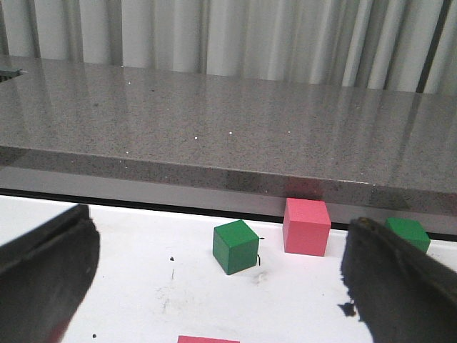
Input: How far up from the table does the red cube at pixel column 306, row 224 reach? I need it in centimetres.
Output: 6.1
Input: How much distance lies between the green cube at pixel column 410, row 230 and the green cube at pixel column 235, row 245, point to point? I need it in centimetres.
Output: 26.9
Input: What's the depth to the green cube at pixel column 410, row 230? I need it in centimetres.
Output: 52.7
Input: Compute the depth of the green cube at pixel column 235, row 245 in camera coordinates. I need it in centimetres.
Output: 47.0
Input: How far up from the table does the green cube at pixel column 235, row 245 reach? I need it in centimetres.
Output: 5.0
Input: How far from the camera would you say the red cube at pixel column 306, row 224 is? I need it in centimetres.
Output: 50.9
